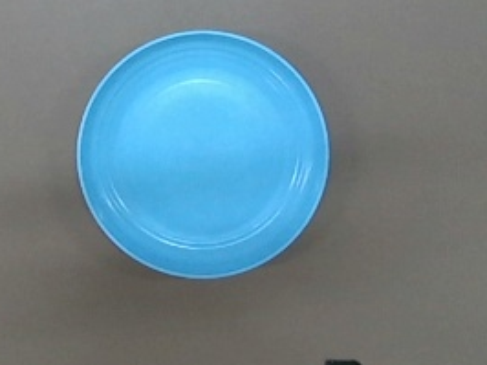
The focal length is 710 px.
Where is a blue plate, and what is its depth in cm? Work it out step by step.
Pixel: (202, 136)
Edges: (115, 242), (291, 66)
Size in the image = sqrt((291 - 115)^2 + (242 - 66)^2) = 249 px
Physical size: about 19.7 cm
Distance = focal length * physical size / size in the image = 710 * 19.7 / 249 = 56.2 cm
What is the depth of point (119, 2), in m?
0.568
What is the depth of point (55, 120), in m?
0.578
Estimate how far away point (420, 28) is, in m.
0.567
